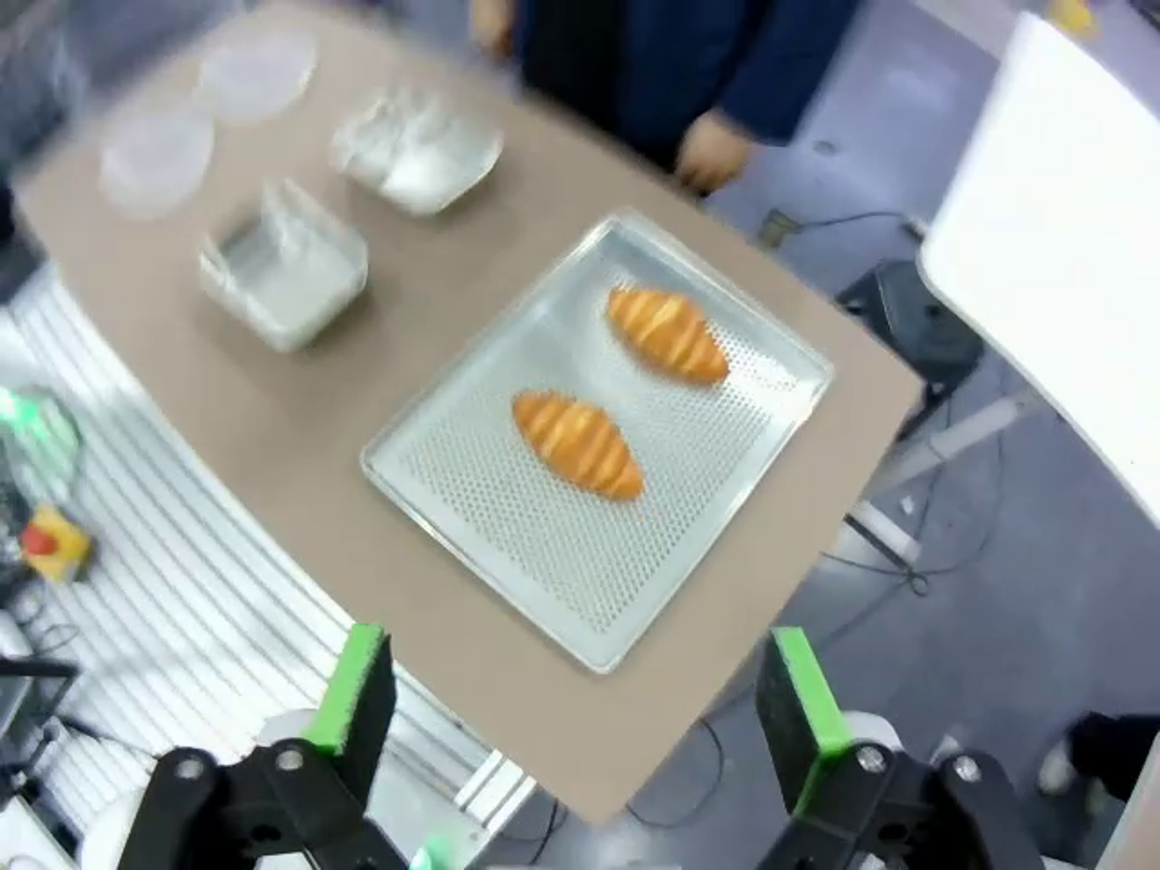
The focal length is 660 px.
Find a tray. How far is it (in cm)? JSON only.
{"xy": [589, 566], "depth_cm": 60.3}
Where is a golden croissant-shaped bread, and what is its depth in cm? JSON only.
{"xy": [573, 435], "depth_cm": 59.1}
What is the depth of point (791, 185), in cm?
190.8
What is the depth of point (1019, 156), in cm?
85.3
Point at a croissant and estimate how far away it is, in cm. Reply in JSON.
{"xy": [662, 325], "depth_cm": 63.3}
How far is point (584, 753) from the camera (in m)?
0.56
